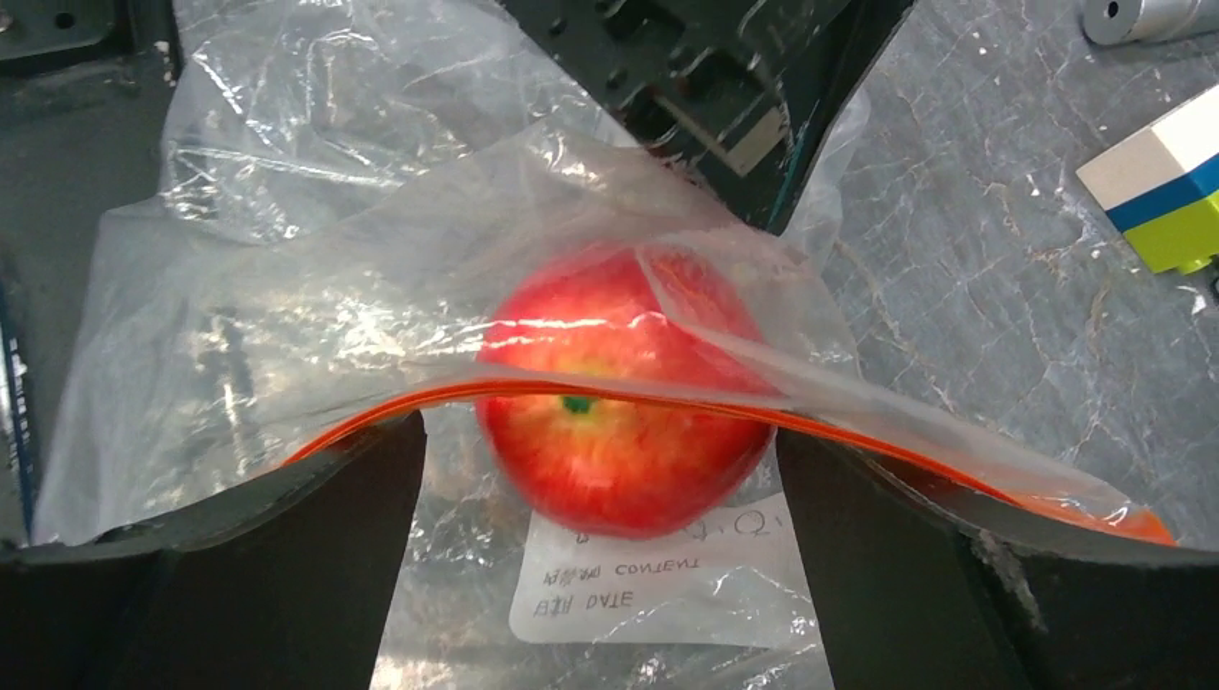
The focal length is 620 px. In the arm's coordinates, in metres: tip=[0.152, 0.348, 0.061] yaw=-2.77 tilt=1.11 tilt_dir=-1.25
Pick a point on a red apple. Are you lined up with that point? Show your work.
Red apple: pixel (620, 467)
Going straight down, the gripper lands at: (599, 416)
Gap right in the picture ≈ 0.003 m
Gap up in the picture ≈ -0.013 m
Picture right, in the arm's axes = (cos(yaw), sin(yaw)) = (cos(-2.77), sin(-2.77)) = (-0.932, -0.363)
Picture up, in the arm's axes = (-sin(yaw), cos(yaw)) = (0.363, -0.932)
Move = gap right × picture right + gap up × picture up = 0.003 × (-0.932, -0.363) + (-0.013) × (0.363, -0.932) = (-0.008, 0.011) m
New position = tip + move = (0.152, 0.348) + (-0.008, 0.011) = (0.144, 0.359) m
Distance to move = √((-0.008)² + 0.011²) = 0.014 m
Lined up (within 0.02 m)? 0.014 < 0.02, so yes
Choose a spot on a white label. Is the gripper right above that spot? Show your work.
White label: pixel (705, 585)
Going straight down, the gripper lands at: (599, 416)
Gap right in the picture ≈ 0.037 m
Gap up in the picture ≈ -0.046 m
Picture right, in the arm's axes = (cos(yaw), sin(yaw)) = (cos(-2.77), sin(-2.77)) = (-0.932, -0.363)
Picture up, in the arm's axes = (-sin(yaw), cos(yaw)) = (0.363, -0.932)
Move = gap right × picture right + gap up × picture up = 0.037 × (-0.932, -0.363) + (-0.046) × (0.363, -0.932) = (-0.051, 0.029) m
New position = tip + move = (0.152, 0.348) + (-0.051, 0.029) = (0.101, 0.377) m
Distance to move = √((-0.051)² + 0.029²) = 0.059 m
Lined up (within 0.02 m)? 0.059 ≥ 0.02, so no
